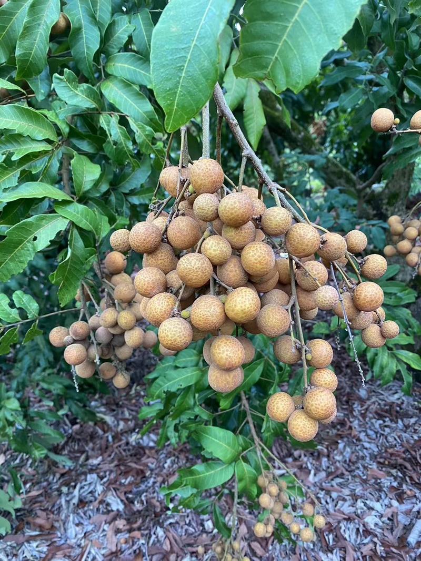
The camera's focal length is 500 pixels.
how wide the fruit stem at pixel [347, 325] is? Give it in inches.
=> 0.1 inches
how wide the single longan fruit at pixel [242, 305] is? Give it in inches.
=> 0.9 inches
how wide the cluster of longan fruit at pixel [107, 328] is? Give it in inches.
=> 4.2 inches
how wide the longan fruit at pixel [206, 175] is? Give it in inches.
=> 0.9 inches
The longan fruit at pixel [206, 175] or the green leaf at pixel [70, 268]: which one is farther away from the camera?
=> the green leaf
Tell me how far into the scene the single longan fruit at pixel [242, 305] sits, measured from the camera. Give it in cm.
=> 32.0 centimeters
